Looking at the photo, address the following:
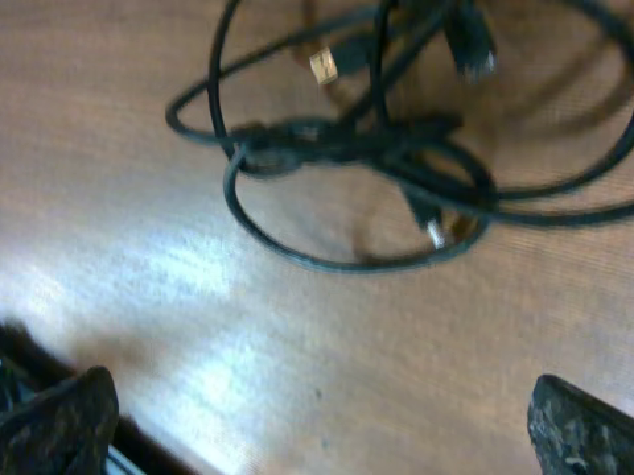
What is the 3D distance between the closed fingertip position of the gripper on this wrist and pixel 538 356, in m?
0.125

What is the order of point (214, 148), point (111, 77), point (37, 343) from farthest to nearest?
point (37, 343) > point (111, 77) > point (214, 148)

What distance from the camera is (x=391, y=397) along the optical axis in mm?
219

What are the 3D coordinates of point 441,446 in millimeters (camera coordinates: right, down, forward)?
(61, 102, 206)

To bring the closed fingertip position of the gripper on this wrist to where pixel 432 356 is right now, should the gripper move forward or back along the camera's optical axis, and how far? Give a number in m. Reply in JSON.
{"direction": "forward", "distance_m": 0.110}

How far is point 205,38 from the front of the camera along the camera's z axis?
271 mm

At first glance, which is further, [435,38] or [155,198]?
[155,198]

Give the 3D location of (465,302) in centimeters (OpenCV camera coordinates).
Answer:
(6.8, 3.0, 19.4)

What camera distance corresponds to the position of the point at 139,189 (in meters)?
0.321

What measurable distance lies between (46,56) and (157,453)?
1.152ft

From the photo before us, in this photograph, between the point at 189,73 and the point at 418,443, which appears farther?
the point at 189,73

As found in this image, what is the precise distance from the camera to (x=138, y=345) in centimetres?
33.9

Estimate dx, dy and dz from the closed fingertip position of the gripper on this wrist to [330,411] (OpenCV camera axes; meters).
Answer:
(0.006, 0.063, 0.146)

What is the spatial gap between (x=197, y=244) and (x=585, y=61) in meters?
0.236

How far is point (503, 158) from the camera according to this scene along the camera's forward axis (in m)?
0.179

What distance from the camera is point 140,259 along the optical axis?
0.327 meters

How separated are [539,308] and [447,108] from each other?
9.5cm

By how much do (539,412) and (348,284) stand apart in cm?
14.1

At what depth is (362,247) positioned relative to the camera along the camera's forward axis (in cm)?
22.1

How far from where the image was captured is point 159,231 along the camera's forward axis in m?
0.312

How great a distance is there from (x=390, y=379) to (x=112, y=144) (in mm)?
269

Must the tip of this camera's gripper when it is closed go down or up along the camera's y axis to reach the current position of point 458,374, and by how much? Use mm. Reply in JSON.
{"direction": "down", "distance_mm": 29}

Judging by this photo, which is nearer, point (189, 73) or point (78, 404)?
point (78, 404)

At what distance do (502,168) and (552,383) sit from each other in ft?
0.377

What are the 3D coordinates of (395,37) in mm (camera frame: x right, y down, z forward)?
(37, -94, 200)

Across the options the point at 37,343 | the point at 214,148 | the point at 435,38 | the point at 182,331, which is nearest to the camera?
the point at 435,38

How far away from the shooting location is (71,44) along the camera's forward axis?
0.356m
